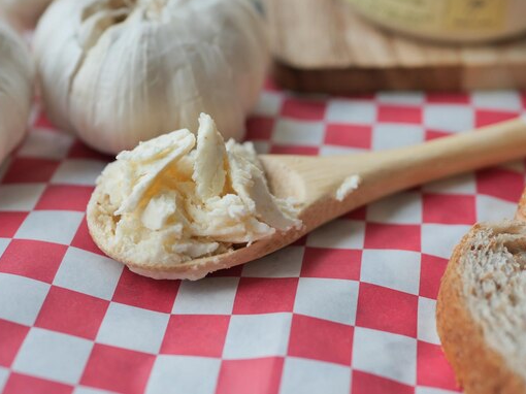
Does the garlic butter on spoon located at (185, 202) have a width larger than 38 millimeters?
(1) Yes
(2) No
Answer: (1) Yes
